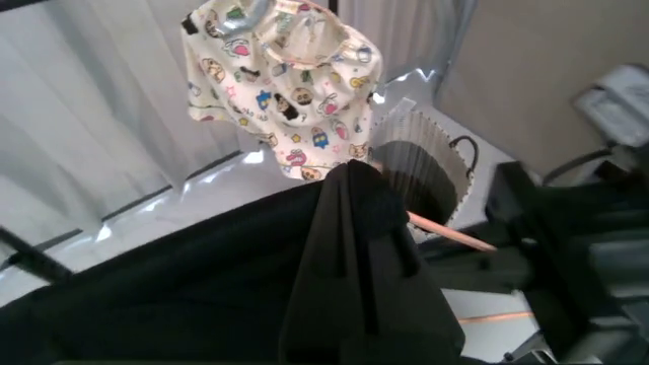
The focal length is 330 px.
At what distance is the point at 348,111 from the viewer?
68.7cm

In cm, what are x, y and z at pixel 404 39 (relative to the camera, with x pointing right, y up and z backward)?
(44.6, 79.8, -179.4)

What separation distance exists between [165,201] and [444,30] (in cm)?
176.6

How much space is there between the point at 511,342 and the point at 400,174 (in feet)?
2.38

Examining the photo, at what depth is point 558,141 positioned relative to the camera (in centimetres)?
143.7

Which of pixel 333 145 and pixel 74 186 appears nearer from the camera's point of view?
pixel 333 145

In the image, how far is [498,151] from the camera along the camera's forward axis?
1664 millimetres

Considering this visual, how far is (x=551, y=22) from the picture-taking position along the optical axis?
1.28 m

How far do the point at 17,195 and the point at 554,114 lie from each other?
83.80 inches

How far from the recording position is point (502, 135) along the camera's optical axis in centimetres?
164.2

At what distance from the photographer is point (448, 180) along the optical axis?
1185mm

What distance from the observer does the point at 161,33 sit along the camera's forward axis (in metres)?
1.14

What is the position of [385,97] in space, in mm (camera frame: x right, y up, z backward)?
(374, 513, -1944)

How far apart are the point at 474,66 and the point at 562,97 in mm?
423

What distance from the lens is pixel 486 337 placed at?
1123mm

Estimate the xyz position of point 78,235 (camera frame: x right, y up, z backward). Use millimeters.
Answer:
(-1059, -221, -1421)

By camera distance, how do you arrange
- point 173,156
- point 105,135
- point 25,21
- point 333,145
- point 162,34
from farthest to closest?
1. point 173,156
2. point 105,135
3. point 162,34
4. point 25,21
5. point 333,145

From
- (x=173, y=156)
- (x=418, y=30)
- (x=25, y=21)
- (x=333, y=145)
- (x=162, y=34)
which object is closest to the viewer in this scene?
(x=333, y=145)

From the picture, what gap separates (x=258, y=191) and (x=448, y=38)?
139.8cm

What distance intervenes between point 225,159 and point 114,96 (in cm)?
58.5

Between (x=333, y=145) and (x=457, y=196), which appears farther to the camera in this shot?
(x=457, y=196)

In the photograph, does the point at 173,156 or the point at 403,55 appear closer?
the point at 173,156

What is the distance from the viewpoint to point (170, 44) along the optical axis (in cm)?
118.6
